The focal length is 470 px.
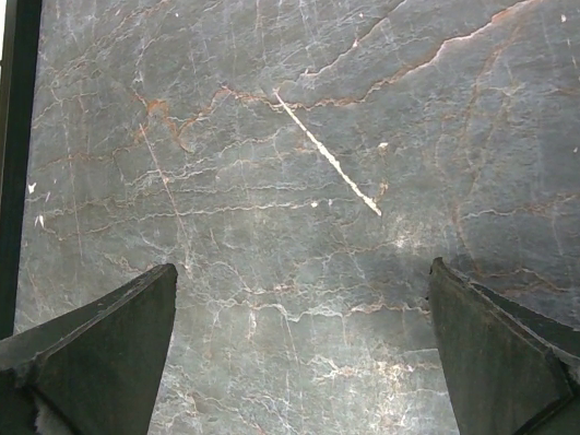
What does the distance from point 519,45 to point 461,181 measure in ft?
0.141

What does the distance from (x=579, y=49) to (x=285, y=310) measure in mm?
132

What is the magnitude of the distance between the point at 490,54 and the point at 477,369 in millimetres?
93

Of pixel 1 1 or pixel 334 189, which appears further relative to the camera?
pixel 1 1

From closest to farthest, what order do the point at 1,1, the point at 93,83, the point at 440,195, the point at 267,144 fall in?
1. the point at 440,195
2. the point at 267,144
3. the point at 93,83
4. the point at 1,1

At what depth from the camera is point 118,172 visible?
0.256 m

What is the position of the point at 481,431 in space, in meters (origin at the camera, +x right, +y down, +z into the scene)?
(0.043, 0.048, 0.103)

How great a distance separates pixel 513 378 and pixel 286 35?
0.150 m

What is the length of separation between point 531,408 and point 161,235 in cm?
18.9

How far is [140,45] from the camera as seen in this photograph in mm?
245

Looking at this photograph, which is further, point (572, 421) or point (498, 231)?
point (498, 231)

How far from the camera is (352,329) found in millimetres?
170

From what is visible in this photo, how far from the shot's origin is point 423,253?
0.505 feet

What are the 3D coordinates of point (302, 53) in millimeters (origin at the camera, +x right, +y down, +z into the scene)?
(5, -64, 183)

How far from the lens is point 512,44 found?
137 mm

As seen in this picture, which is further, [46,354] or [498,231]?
[498,231]

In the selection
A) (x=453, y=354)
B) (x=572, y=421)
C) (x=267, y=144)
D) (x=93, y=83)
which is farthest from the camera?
(x=93, y=83)

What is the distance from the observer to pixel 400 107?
158 mm

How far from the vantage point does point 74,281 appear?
0.931 ft

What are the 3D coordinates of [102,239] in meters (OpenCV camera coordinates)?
(-0.104, 0.012, 0.266)

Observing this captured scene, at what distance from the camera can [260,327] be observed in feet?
0.643

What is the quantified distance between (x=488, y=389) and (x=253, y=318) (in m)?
0.115

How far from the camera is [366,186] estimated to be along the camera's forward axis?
0.546 ft
